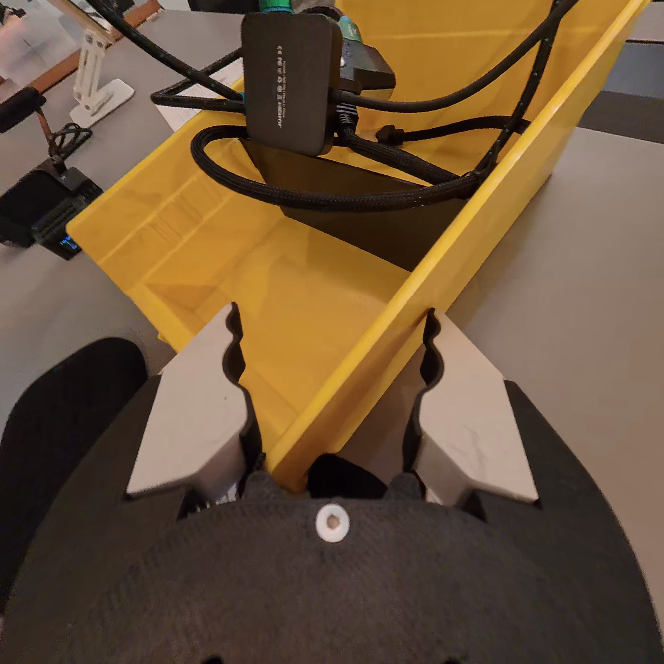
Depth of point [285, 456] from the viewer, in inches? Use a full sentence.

The distance from the camera to point [285, 456] is 3.7 inches.

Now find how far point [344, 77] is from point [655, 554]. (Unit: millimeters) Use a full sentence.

A straight line from point [655, 554] to point [344, 77] would be 272 millimeters long.

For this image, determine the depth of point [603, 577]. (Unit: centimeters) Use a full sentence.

Measured from the camera, point [603, 577] is 4.7 centimeters away.

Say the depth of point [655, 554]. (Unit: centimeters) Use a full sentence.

In this image, the depth of point [655, 554] is roughly 11.5 centimeters.

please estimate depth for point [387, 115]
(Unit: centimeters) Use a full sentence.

The distance between the lens and point [387, 115] is 25.8 centimeters.

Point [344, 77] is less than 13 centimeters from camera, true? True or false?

False

